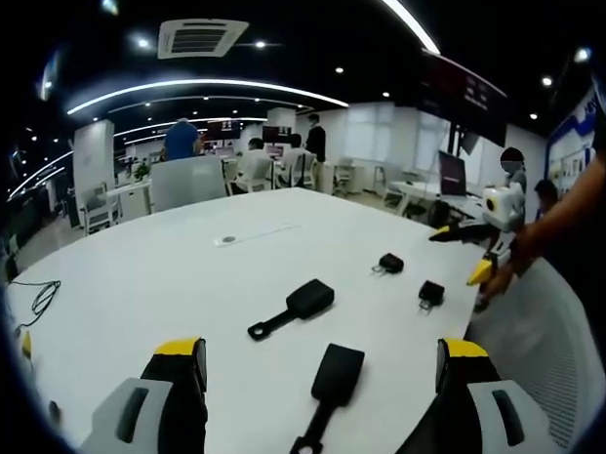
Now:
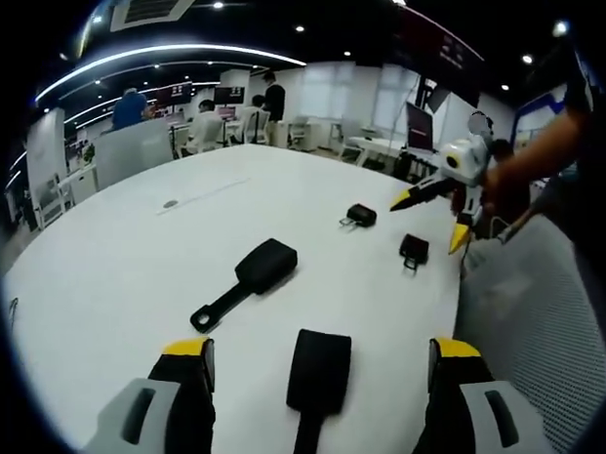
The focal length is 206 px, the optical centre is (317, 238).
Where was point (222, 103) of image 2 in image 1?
[270, 142]
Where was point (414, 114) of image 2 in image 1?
[446, 162]
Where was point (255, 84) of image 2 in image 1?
[301, 123]
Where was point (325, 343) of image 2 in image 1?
[345, 354]
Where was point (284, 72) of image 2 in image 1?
[328, 113]
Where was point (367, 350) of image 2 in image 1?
[377, 366]
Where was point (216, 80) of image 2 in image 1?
[263, 117]
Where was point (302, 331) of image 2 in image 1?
[330, 345]
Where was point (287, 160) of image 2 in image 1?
[332, 208]
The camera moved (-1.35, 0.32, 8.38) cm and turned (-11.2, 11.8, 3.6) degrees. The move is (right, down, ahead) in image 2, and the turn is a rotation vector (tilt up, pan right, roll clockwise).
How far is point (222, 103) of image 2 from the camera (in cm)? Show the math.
Same point in image 1: (270, 142)
Lens distortion: too large to triangulate
Depth by eye ~ 297.5 cm
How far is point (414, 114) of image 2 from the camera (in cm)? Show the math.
Same point in image 1: (446, 162)
Lens distortion: too large to triangulate
Depth by eye ~ 74.0 cm
